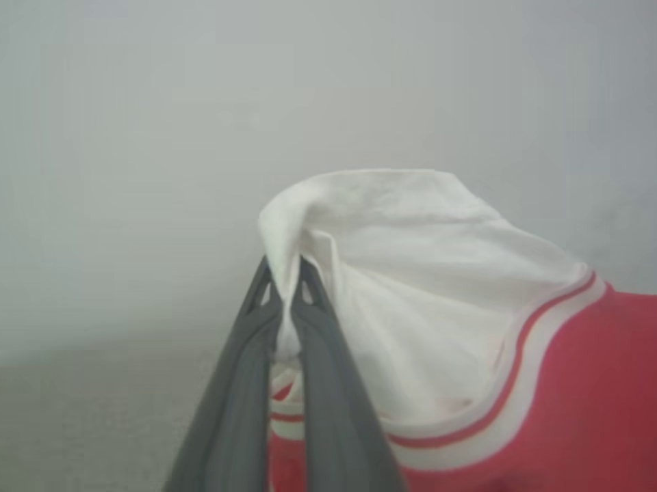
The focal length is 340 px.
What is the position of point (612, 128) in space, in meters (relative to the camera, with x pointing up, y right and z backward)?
(0.202, 0.484, -0.588)

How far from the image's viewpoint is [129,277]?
53.6 centimetres

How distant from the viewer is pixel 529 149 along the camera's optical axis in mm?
574

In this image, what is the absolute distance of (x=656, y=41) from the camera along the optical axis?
53.6 centimetres

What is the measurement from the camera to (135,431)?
0.987 ft

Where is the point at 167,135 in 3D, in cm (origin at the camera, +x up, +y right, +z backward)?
(15.7, -22.8, -45.2)

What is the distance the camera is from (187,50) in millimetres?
412

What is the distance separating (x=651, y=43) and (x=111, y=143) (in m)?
0.85

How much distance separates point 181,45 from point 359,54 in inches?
9.38

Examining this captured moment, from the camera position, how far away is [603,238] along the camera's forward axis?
0.69 metres

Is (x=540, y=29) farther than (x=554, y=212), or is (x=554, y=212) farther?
(x=554, y=212)

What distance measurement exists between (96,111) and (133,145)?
0.06 m

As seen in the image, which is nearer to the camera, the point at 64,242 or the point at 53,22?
the point at 53,22

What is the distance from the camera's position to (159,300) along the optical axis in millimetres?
565

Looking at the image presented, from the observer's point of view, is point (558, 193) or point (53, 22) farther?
point (558, 193)

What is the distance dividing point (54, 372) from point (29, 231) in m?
0.26

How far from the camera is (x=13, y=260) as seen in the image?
1.383 ft

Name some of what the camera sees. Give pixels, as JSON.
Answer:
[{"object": "garment", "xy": [619, 395]}]
